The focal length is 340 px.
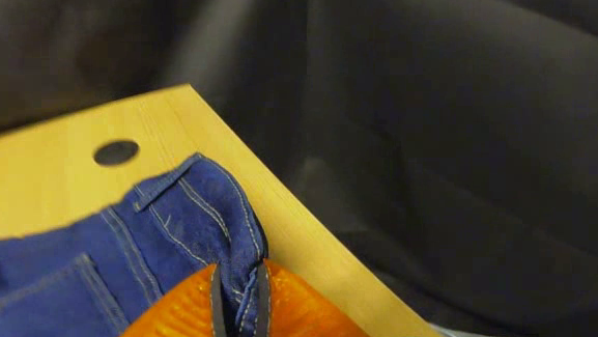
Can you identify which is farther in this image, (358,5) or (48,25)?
(358,5)

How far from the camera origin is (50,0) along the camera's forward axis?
0.285 m

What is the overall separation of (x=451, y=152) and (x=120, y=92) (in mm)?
559

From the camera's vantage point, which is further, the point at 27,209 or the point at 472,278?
the point at 472,278

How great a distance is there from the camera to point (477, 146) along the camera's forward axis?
489 mm

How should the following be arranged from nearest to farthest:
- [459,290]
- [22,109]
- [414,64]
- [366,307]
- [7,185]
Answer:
[366,307] → [7,185] → [22,109] → [414,64] → [459,290]

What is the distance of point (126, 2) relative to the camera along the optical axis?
0.369m

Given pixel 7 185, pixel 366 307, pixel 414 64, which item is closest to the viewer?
pixel 366 307

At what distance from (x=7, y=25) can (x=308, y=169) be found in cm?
71.5

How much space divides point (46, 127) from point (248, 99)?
0.383 metres

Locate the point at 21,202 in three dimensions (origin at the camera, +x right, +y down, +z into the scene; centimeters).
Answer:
(-27.7, 5.3, 25.0)

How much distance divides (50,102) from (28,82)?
5.0cm

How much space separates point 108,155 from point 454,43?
509 mm

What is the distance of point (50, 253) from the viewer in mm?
193

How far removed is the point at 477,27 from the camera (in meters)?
0.392

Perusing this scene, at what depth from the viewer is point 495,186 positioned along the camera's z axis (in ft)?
1.600

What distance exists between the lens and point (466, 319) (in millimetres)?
626

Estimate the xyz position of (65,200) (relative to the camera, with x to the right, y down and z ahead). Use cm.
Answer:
(-22.5, 4.5, 26.6)

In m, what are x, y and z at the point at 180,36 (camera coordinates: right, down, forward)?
(-0.188, -0.241, 0.472)

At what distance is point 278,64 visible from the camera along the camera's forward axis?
633mm

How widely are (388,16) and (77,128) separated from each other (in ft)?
1.715

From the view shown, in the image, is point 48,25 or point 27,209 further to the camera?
point 48,25

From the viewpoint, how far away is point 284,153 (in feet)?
2.629
